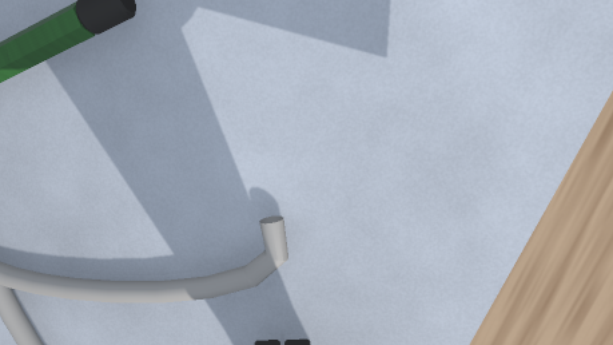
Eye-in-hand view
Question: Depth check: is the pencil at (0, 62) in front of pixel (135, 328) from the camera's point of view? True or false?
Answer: True

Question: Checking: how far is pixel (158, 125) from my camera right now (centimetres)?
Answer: ~14.9 centimetres

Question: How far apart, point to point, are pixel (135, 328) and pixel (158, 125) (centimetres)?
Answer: ~6.7 centimetres

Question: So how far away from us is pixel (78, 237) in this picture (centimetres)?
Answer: ~16.3 centimetres

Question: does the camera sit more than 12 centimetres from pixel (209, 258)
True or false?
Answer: True

